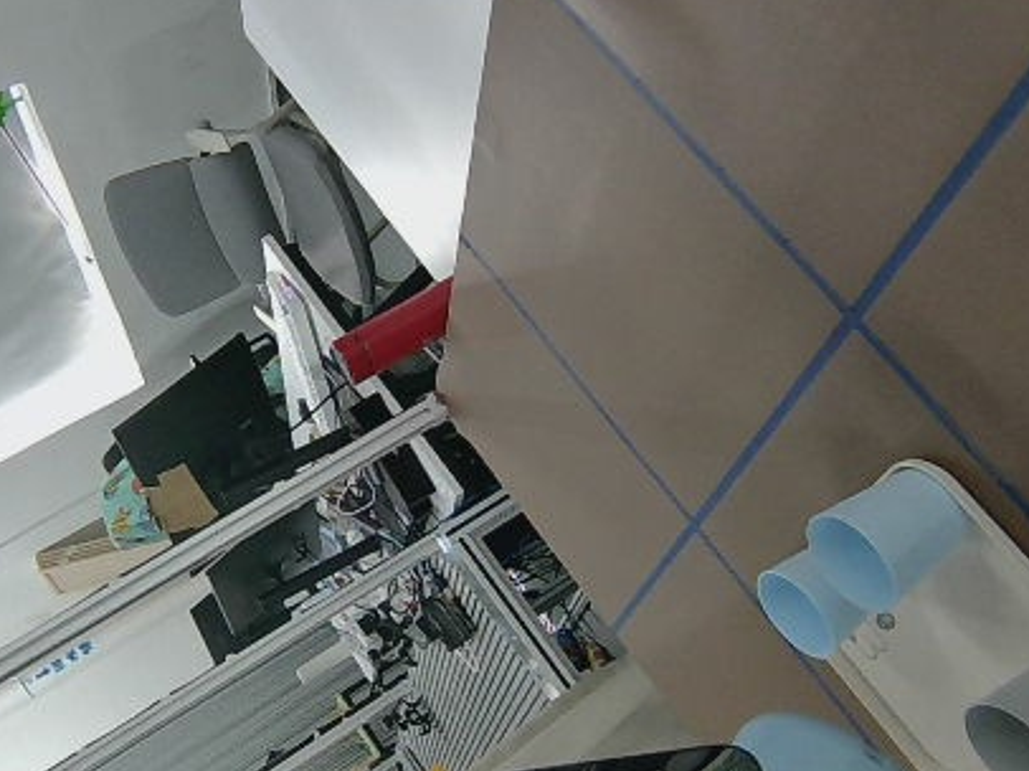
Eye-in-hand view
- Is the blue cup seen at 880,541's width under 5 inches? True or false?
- True.
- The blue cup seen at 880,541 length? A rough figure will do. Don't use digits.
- Four inches.
